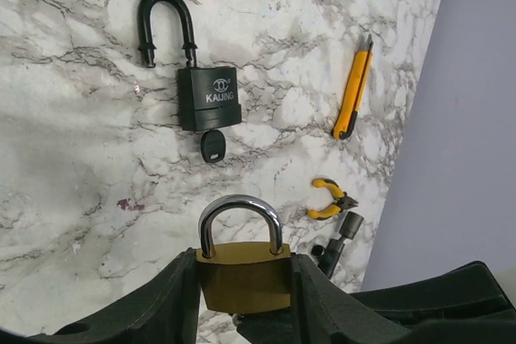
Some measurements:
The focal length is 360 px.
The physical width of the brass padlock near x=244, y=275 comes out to 0.036 m.
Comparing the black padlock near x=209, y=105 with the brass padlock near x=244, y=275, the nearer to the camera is the brass padlock.
